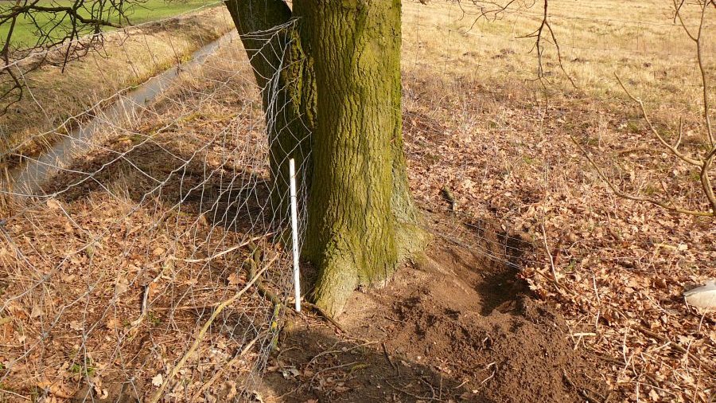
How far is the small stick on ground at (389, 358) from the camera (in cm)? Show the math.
Opposite edges: (381, 343), (399, 375)
Actual size ≈ 26.3 cm
Size in the image = √((399 − 381)² + (375 − 343)²) = 37 px
Focal length ≈ 500 px
Distance from the camera = focal length × actual size / size in the image = 500 × 26.3 / 37 = 355.4 cm
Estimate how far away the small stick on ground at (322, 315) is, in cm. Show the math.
Opposite edges: (302, 302), (347, 331)
Actual size ≈ 41.8 cm
Size in the image = √((347 − 302)² + (331 − 302)²) = 54 px
Distance from the camera = focal length × actual size / size in the image = 500 × 41.8 / 54 = 387.0 cm
